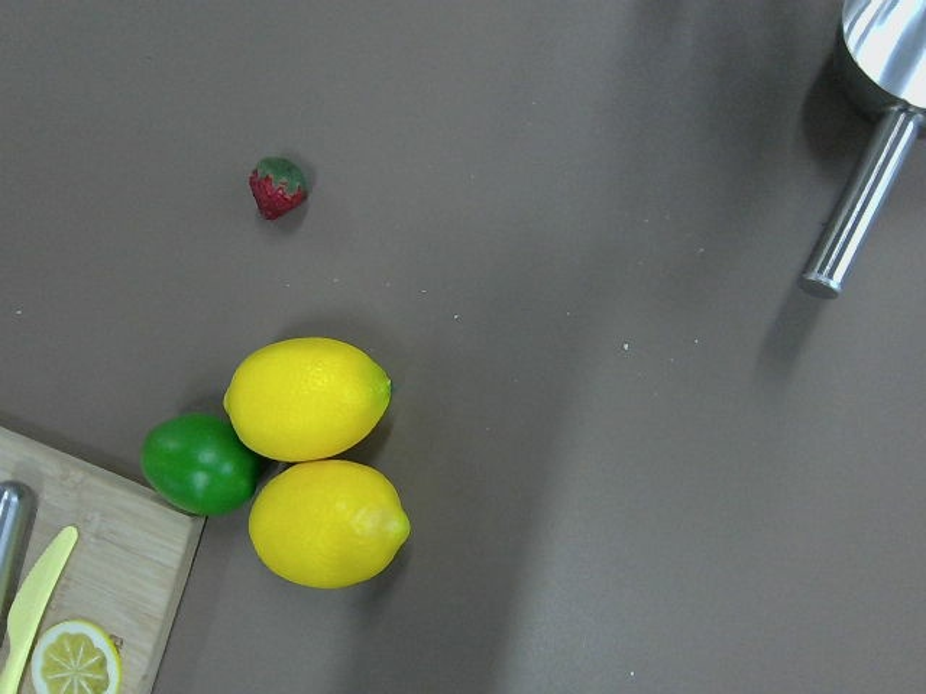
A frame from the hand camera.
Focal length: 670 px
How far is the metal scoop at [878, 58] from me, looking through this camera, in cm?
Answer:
Its depth is about 32.1 cm.
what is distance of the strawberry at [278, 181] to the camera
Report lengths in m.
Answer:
I'd say 0.384 m.
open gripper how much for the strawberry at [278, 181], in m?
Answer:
0.031 m
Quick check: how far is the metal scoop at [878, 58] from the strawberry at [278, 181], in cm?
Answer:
Straight line: 31.6 cm.
